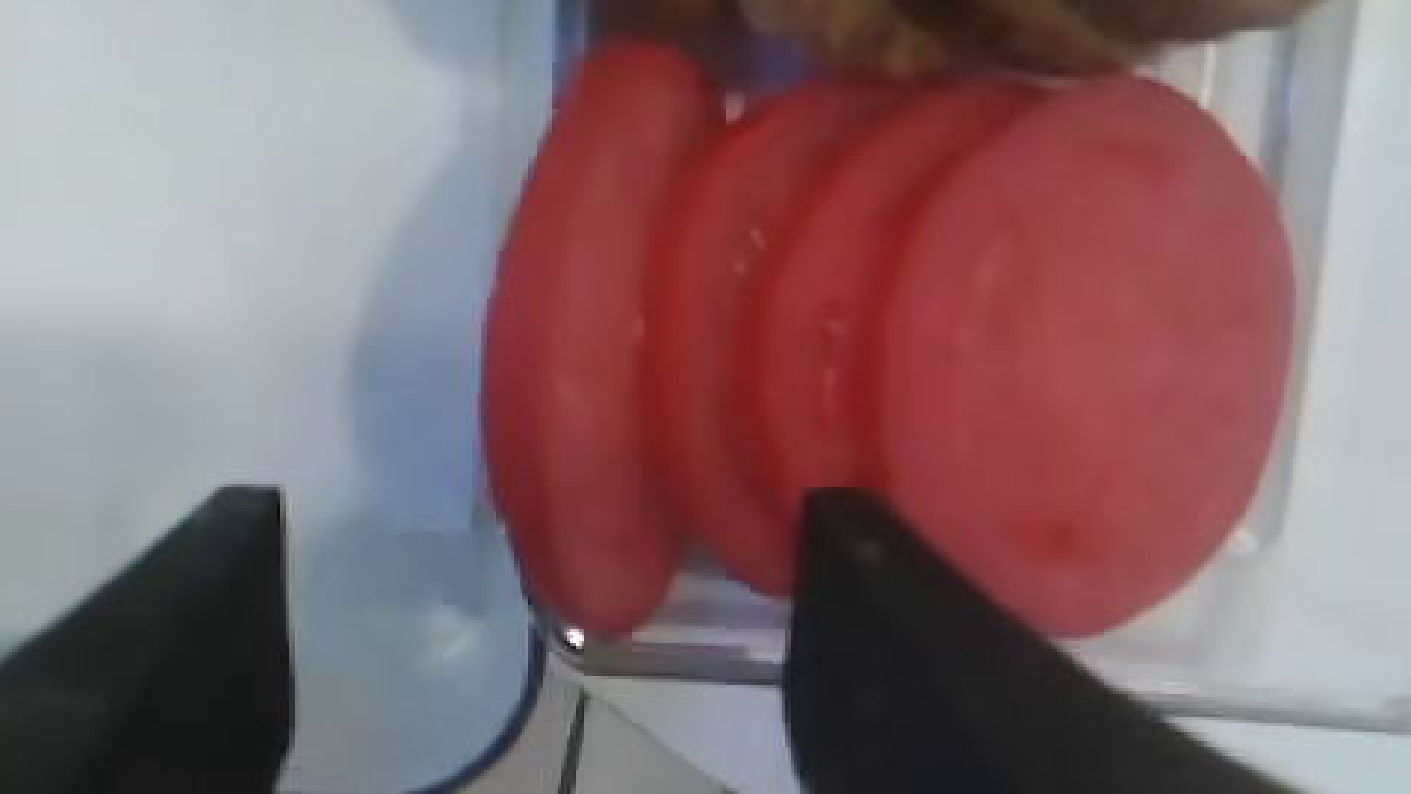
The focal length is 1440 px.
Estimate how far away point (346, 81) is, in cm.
23.7
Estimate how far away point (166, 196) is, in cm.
24.1
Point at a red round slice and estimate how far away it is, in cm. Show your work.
Position in the image: (736, 199)
Edges: (698, 540), (793, 89)
Size in pixels = sqrt((793 - 698)^2 + (540 - 89)^2) = 461 px
Real size: about 6.5 cm
Depth = focal length * real size / size in pixels = 1440 * 6.5 / 461 = 20.3 cm
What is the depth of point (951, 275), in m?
0.202
